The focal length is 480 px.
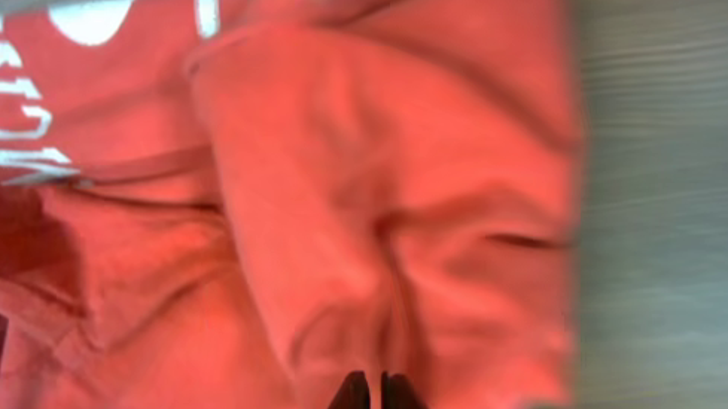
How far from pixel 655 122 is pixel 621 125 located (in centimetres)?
1.4

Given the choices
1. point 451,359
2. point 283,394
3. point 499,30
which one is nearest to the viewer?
point 499,30

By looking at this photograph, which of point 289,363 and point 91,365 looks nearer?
point 289,363

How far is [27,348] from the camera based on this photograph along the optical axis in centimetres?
22.0

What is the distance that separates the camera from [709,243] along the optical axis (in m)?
0.206

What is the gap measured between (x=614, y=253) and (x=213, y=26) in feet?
0.644

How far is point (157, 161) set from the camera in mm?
214

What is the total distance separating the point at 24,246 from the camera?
0.212 m

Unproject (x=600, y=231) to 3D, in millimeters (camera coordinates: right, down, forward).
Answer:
(105, 12, 209)

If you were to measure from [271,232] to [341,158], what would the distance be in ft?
0.134

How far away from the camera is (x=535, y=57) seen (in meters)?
0.185

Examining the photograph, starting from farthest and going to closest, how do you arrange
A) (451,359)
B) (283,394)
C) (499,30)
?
(283,394) > (451,359) > (499,30)

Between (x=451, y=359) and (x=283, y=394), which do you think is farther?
(x=283, y=394)

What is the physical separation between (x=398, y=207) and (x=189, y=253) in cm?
9.6

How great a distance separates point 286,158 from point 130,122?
0.074 meters

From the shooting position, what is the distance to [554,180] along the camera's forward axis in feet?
0.626

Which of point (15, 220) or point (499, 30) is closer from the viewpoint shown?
point (499, 30)

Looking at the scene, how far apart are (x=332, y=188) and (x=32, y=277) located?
5.31 inches

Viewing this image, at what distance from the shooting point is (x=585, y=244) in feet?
0.692

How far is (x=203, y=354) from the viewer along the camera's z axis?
0.232 m

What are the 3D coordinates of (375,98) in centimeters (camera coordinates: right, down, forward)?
(0.5, -4.1, 18.8)

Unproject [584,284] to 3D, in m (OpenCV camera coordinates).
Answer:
(0.101, 0.037, 0.216)

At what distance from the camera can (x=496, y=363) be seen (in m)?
0.206
